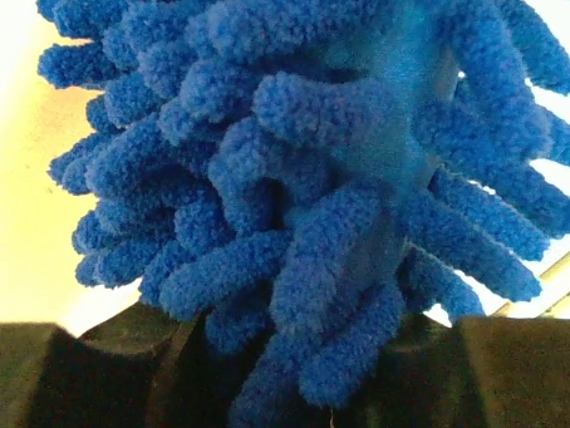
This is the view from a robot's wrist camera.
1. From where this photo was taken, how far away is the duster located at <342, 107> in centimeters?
Around 7.0 cm.
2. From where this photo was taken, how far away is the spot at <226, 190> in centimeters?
Around 7.9 cm.
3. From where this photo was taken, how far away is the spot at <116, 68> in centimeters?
Around 9.6 cm.
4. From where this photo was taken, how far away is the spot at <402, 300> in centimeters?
Around 8.5 cm.
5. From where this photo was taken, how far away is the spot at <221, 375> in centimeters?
Around 9.1 cm.
